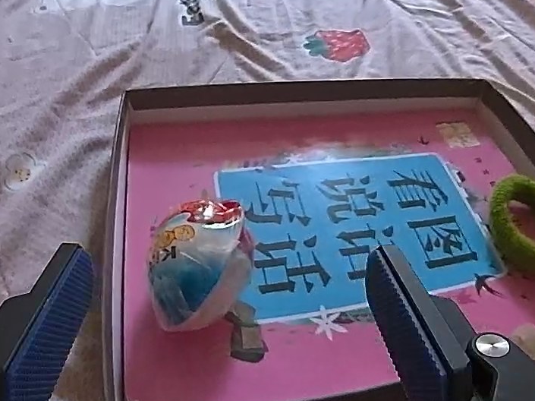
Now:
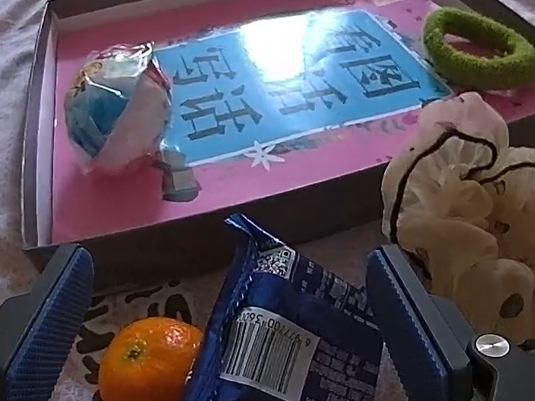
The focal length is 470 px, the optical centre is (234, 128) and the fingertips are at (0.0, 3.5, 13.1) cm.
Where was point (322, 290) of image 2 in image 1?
out of view
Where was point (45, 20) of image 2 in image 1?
[119, 110]
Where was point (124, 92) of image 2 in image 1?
[216, 268]
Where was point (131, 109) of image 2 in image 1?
[219, 286]
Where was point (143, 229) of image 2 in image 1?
out of view
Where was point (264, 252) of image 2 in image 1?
out of view
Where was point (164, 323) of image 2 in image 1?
out of view
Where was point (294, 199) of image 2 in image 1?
[357, 396]
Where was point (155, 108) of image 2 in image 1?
[241, 281]
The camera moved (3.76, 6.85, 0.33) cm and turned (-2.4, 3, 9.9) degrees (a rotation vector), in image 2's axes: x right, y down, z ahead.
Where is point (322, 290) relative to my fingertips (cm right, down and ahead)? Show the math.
Same point in image 1: out of view, so can't triangulate
Depth by eye ≈ 13.3 cm
Right of the camera ≈ 2.6 cm
Down from the camera ≈ 4.9 cm
Offset = (right, down, depth) - fingertips = (2.6, 4.9, 13.3) - (0.0, 3.5, 13.1) = (2.6, 1.4, 0.2) cm
Is that point where the fingertips would close? maybe
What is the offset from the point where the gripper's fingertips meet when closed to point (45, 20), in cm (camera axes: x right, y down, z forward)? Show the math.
Same point in image 1: (119, 110)
Lens distortion: too large to triangulate
Depth by eye ≈ 29.8 cm
Right of the camera ≈ -13.0 cm
Down from the camera ≈ -7.4 cm
Offset = (right, down, depth) - fingertips = (-13.0, -7.4, 29.8) - (0.0, 3.5, 13.1) = (-13.0, -10.9, 16.7) cm
Is that point where the fingertips would close? no
